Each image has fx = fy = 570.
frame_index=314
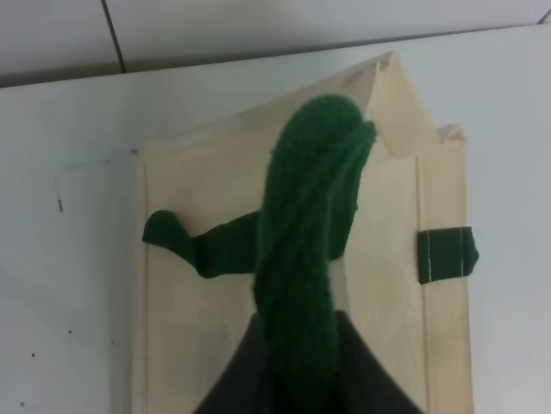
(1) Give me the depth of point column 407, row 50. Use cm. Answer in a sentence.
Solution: Looking through the camera, point column 407, row 50 is about 53.6 centimetres away.
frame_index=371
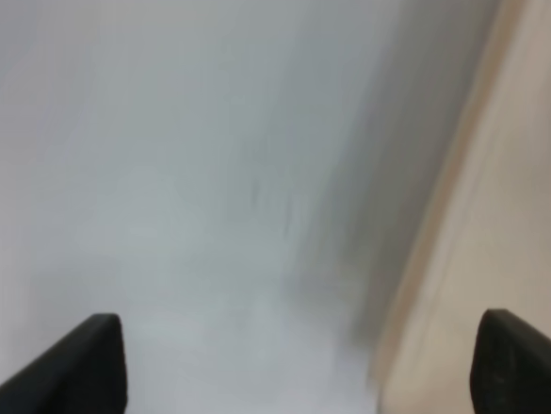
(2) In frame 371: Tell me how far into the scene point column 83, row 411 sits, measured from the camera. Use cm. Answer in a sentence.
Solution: From the lens, point column 83, row 411 is about 10.2 centimetres away.
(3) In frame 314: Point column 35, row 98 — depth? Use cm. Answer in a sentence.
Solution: Looking through the camera, point column 35, row 98 is about 49.6 centimetres away.
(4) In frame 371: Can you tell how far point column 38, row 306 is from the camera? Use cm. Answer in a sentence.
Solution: Along the camera's viewing axis, point column 38, row 306 is 31.9 centimetres out.
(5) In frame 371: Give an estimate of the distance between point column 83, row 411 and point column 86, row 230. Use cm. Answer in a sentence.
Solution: Point column 86, row 230 lies at a distance from point column 83, row 411 of about 22.0 centimetres.
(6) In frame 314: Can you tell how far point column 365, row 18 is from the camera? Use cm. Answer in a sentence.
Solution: Point column 365, row 18 is at a depth of 53.2 centimetres.
